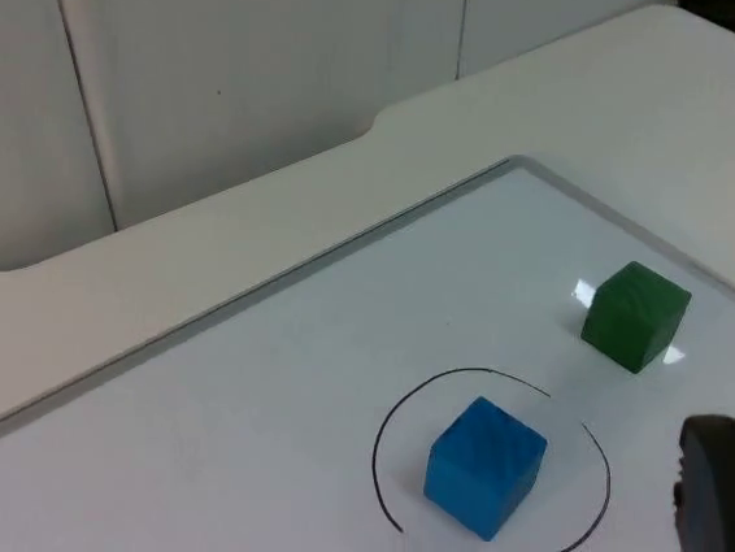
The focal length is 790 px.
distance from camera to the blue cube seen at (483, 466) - 44 cm
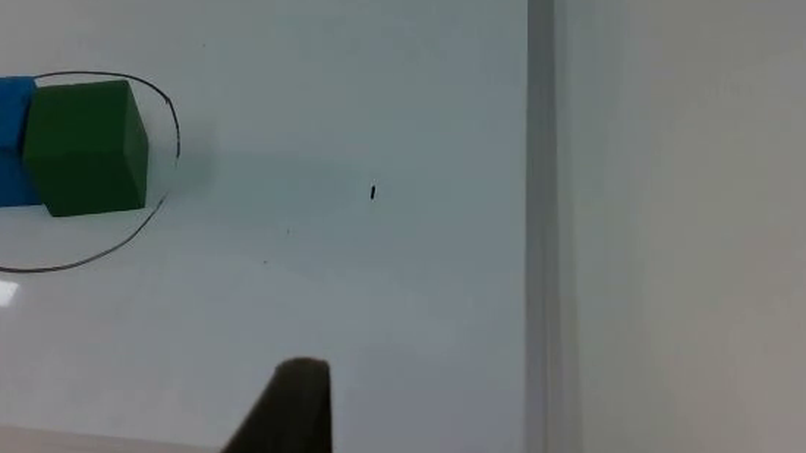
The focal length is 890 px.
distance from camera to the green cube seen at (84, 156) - 44 cm
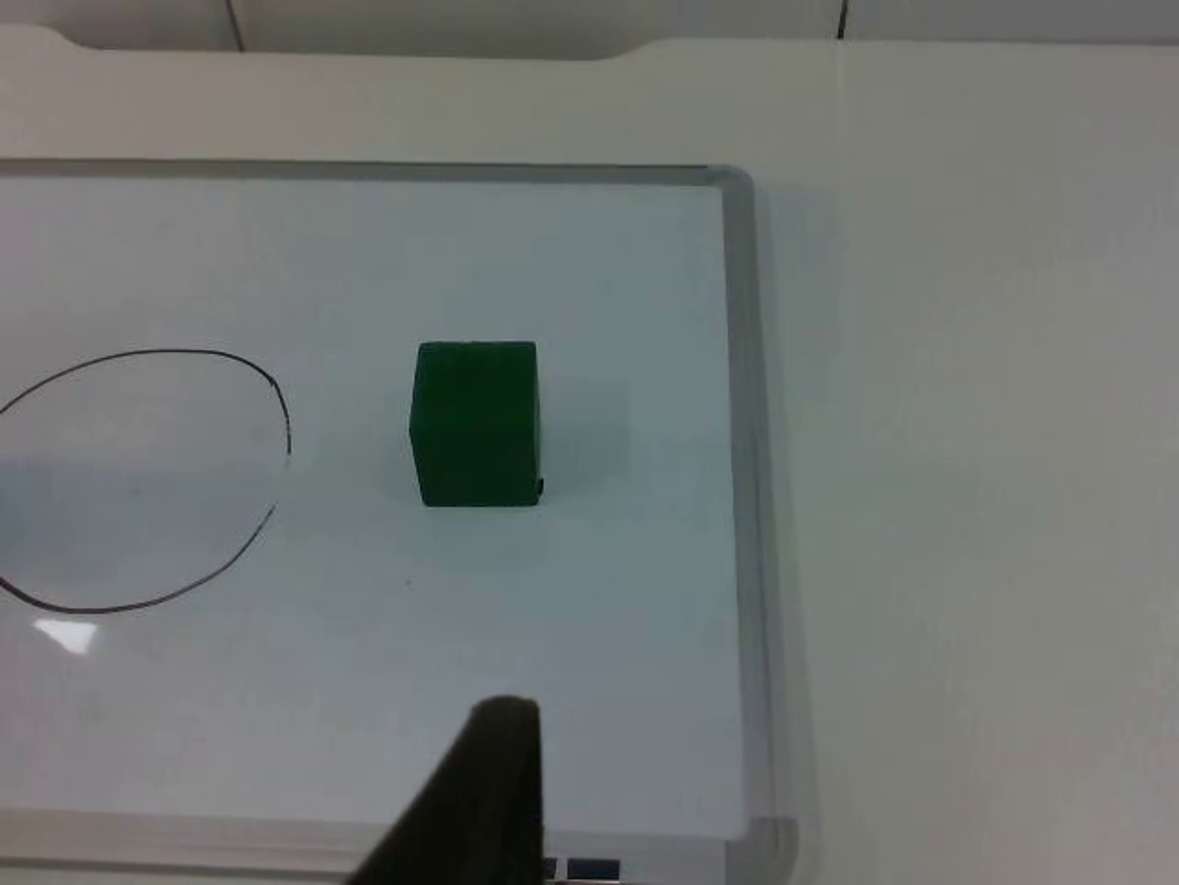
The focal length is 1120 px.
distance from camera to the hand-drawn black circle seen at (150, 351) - 53 cm
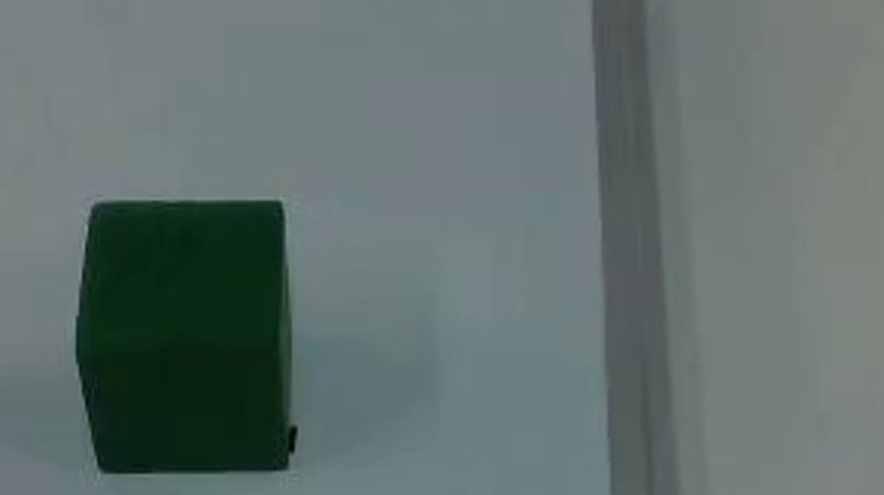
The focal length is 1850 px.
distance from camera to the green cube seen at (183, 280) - 44 cm
